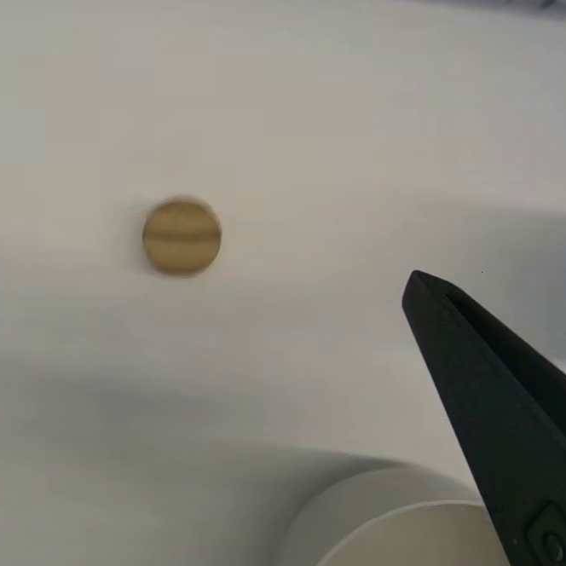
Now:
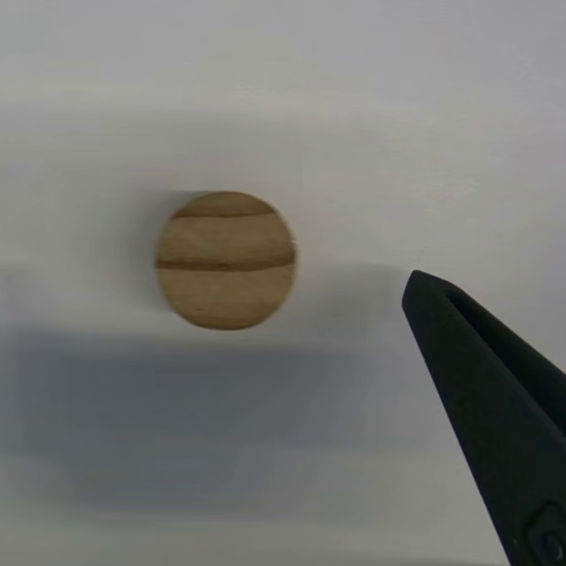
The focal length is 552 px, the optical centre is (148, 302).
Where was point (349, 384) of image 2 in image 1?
[258, 324]
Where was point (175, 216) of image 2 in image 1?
[159, 205]
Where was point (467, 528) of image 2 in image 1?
[333, 427]
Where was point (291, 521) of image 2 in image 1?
[221, 421]
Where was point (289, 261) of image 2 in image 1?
[220, 234]
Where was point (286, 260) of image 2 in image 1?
[218, 233]
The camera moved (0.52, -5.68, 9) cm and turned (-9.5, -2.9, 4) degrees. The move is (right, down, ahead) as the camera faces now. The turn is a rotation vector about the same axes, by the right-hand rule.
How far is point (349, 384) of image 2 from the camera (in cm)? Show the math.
Same point in image 1: (258, 324)
Lens distortion: small
Corrected for the turn = (258, 324) rotated by (9.5, 2.9, -4) degrees = (287, 223)
Disparity in y = 223 - 384 = -161 px
Pixels from centre = 223 - 302 = -79 px
Depth = (focal length * move down - pixels from centre * move ahead) / disparity = (552 * (-5.68) - (-79) * 9) / (-161) = (-3135.36 - (-711)) / (-161) = -2424.36 / (-161) = 15.1 cm
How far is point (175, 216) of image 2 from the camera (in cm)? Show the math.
Same point in image 1: (159, 205)
Lens distortion: small
Corrected for the turn = (159, 205) rotated by (9.5, 2.9, -4) degrees = (178, 105)
Disparity in y = 105 - 216 = -111 px
Pixels from centre = 105 - 302 = -197 px
Depth = (focal length * move down - pixels from centre * move ahead) / disparity = (552 * (-5.68) - (-197) * 9) / (-111) = (-3135.36 - (-1773)) / (-111) = -1362.36 / (-111) = 12.3 cm
